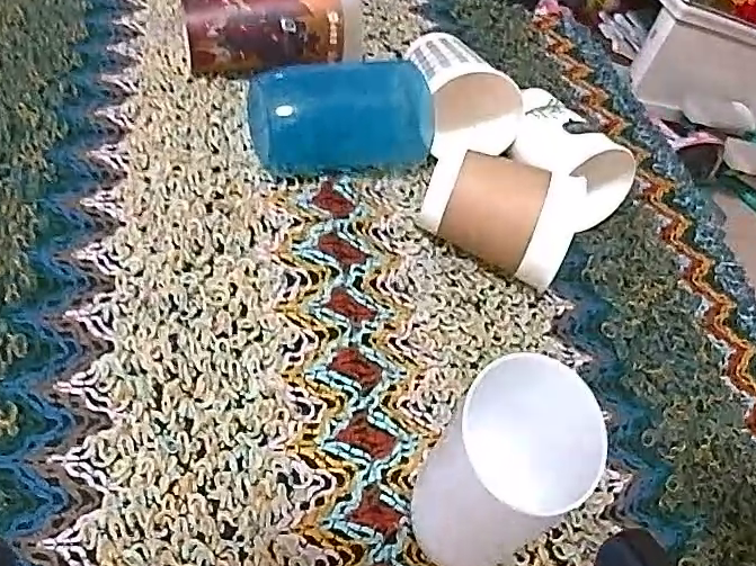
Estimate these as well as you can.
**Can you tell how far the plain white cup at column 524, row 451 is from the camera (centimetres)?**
23.2 centimetres

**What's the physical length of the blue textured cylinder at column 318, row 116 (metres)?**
0.107 metres

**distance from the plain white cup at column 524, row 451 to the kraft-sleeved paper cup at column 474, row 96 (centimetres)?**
26.0 centimetres

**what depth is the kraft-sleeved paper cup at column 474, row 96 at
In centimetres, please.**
40.5 centimetres

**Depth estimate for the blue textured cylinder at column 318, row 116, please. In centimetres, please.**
37.8 centimetres

